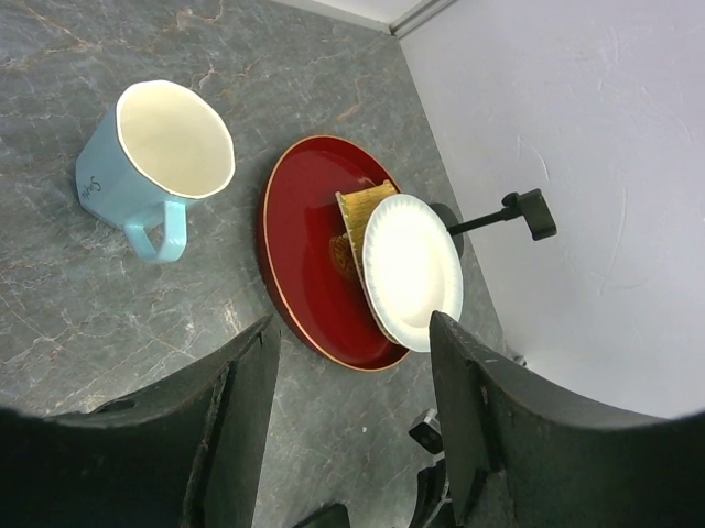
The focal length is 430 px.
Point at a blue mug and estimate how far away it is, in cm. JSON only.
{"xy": [158, 154], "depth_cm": 33.4}
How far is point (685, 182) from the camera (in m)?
0.678
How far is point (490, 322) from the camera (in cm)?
85.0
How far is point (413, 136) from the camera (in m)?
0.785
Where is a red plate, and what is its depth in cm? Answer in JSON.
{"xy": [306, 266], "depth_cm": 49.7}
